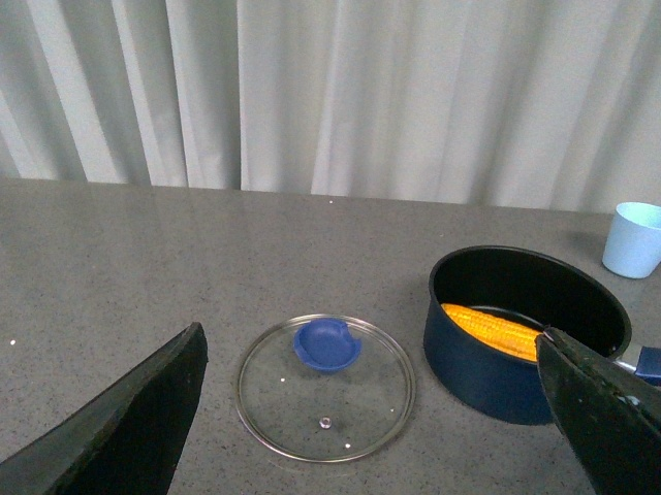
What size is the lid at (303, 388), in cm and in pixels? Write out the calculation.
Physical size ≈ 16.5 cm
Endpoints: (235, 388), (414, 388)
Size in pixels = 414 - 235 = 179 px
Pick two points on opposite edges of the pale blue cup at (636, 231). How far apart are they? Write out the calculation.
Physical size ≈ 10.3 cm
Endpoints: (628, 276), (642, 203)
Size in pixels = sqrt((642 - 628)^2 + (276 - 203)^2) = 74 px
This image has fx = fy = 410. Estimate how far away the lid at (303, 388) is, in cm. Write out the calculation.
Depth = focal length * physical size / size in pixels = 410 * 16.5 / 179 = 37.8 cm
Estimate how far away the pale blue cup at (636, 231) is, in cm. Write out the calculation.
Depth = focal length * physical size / size in pixels = 410 * 10.3 / 74 = 57.1 cm
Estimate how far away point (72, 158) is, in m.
0.78
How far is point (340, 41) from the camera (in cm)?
59.0
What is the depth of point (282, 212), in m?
0.69
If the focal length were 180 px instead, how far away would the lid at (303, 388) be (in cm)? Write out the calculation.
Depth = focal length * physical size / size in pixels = 180 * 16.5 / 179 = 16.6 cm
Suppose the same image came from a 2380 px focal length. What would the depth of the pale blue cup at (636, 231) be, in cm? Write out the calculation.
Depth = focal length * physical size / size in pixels = 2380 * 10.3 / 74 = 331.3 cm
